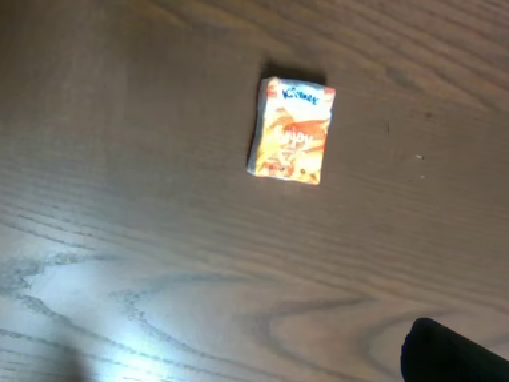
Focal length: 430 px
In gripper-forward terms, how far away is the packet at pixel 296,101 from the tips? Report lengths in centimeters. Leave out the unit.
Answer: 23.5
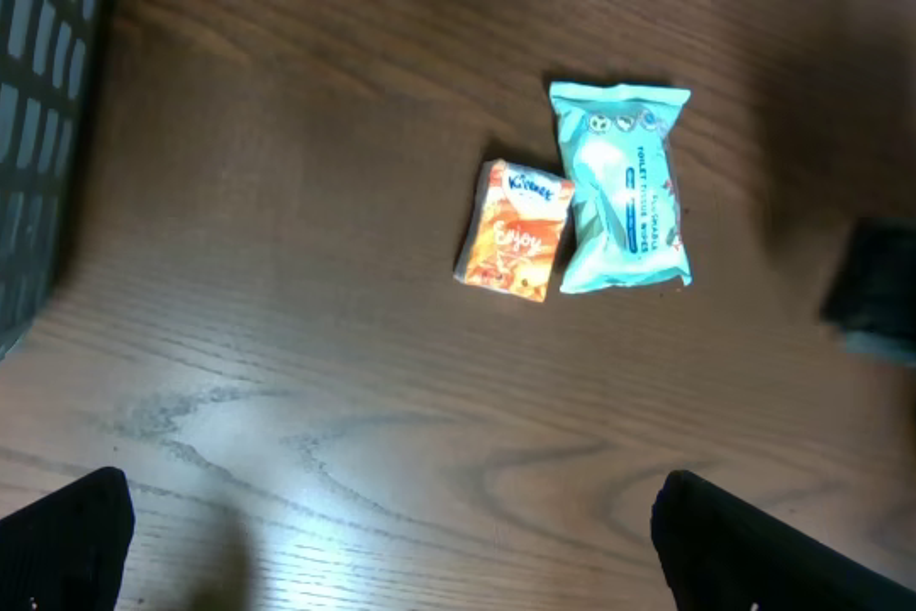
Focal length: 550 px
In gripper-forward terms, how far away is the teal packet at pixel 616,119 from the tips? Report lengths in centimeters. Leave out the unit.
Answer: 25.5
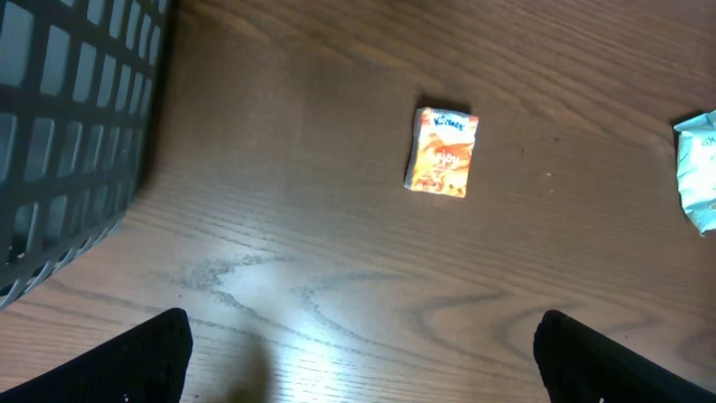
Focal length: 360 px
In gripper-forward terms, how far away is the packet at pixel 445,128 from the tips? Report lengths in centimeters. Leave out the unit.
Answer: 23.5
